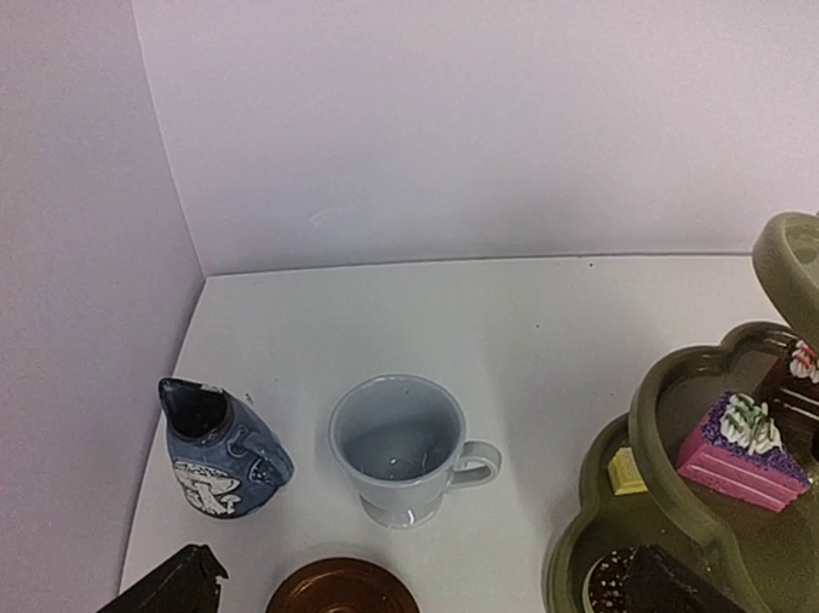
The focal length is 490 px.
### Which way should the wrist camera pan, left or right, to push the dark blue cup at x=221, y=452 out of the image soonest?
right

### If this image were spun half a turn, would the gripper appear left of the dark blue cup at x=221, y=452?
yes

